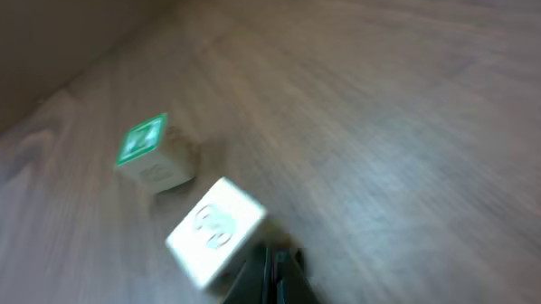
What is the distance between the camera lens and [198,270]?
8.1cm

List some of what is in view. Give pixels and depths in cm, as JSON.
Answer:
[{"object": "pale cube", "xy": [215, 232], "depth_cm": 8.4}, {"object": "green-faced cube", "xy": [153, 155], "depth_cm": 15.3}, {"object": "tabletop", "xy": [420, 95], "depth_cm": 13.0}]

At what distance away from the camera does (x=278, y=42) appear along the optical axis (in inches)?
8.69

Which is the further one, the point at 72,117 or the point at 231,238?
the point at 72,117

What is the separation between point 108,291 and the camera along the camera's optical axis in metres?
0.149

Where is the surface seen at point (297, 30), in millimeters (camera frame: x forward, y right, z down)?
(219, 20, -91)

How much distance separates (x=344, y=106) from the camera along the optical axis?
148 mm

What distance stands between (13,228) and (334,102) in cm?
28.3

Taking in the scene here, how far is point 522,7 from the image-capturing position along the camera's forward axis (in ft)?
0.431

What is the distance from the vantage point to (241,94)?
201 millimetres

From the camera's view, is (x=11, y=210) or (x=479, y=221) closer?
(x=479, y=221)

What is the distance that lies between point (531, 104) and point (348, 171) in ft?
0.227

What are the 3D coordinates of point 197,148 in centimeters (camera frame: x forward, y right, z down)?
(18.7, -4.6, -0.2)

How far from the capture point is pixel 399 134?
0.123 m

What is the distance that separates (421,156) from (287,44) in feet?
0.445

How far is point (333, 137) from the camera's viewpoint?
5.47 inches

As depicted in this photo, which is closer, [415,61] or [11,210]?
[415,61]

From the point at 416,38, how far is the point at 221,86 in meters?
0.134
